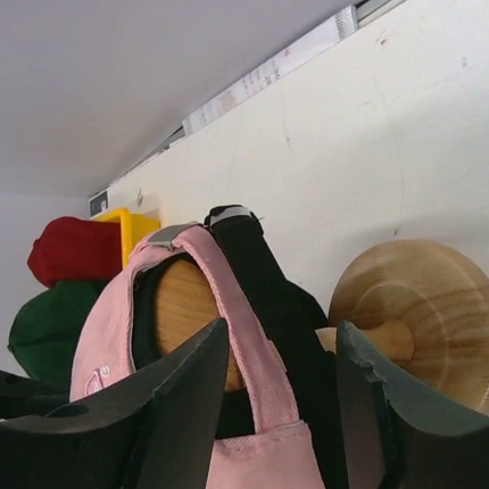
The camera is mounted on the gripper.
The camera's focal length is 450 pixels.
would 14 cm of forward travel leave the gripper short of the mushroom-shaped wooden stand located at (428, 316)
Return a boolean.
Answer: false
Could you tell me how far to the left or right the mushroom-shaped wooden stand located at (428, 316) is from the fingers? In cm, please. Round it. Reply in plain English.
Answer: The sideways correction needed to align the end effector with the mushroom-shaped wooden stand located at (428, 316) is 10 cm to the right.
